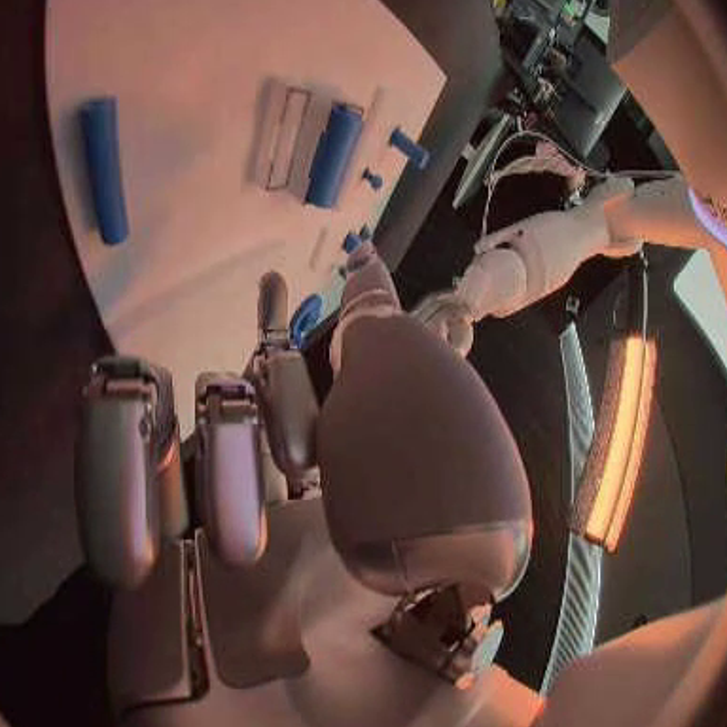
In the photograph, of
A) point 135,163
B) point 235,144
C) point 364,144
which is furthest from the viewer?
point 364,144

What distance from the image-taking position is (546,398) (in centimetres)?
169.5

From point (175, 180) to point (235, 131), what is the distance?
0.040 meters

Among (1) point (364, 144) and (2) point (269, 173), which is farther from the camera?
(1) point (364, 144)

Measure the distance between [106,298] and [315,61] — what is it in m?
0.167

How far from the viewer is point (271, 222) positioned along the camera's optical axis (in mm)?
181

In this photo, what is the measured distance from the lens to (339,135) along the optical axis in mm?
138

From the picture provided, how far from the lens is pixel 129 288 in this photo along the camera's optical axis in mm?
102

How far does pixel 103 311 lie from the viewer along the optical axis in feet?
0.300

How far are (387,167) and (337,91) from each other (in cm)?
15.1

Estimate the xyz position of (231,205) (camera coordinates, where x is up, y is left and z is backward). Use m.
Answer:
(0.082, 0.083, -0.136)

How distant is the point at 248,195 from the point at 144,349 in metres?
0.117

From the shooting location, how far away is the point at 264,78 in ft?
0.308

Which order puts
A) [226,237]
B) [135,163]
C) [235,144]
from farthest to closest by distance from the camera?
[226,237]
[235,144]
[135,163]

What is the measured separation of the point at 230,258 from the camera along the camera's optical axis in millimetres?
166

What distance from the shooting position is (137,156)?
2.63 inches

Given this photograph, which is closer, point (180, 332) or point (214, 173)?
point (214, 173)

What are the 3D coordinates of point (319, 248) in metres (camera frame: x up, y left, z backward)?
(0.106, 0.050, -0.278)

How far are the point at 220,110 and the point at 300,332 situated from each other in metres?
0.287

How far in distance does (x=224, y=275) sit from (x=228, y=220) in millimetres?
41

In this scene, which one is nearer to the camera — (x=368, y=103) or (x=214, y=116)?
(x=214, y=116)

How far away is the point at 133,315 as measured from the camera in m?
0.114

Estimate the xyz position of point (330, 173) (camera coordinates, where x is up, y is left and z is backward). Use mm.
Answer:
(106, 20, -156)
